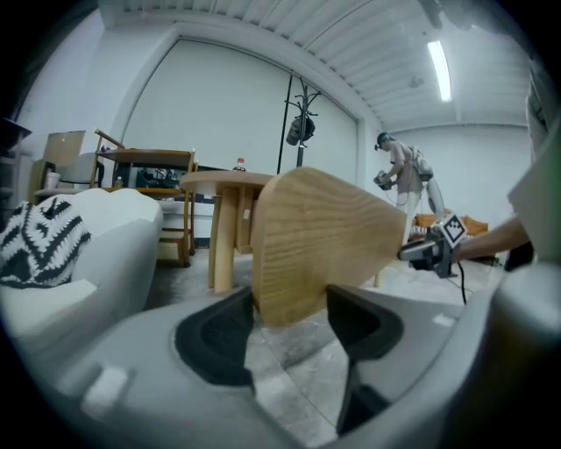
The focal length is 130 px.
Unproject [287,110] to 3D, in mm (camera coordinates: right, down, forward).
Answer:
(2, -1463, 1449)

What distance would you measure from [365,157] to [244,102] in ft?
7.453

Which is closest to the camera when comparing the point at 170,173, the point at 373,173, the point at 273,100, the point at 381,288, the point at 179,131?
the point at 381,288

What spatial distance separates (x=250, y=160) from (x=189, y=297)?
1.315 m

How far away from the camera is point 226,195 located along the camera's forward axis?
0.220 metres

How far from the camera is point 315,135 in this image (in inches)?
68.14

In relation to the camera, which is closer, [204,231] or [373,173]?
[204,231]

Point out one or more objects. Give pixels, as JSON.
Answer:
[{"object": "wooden panel", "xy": [324, 237]}]

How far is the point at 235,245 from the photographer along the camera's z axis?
23.1 cm

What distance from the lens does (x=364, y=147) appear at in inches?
87.96

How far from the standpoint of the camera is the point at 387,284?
27.30 inches

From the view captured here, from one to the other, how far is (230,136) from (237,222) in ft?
4.509

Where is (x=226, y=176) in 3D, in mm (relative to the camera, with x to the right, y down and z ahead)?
(-85, -61, 169)

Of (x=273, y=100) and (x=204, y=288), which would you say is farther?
(x=273, y=100)

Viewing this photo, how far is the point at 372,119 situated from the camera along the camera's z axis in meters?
2.246

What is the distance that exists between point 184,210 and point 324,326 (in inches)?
34.61

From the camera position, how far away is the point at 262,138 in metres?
1.351

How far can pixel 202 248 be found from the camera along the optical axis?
103.5 centimetres
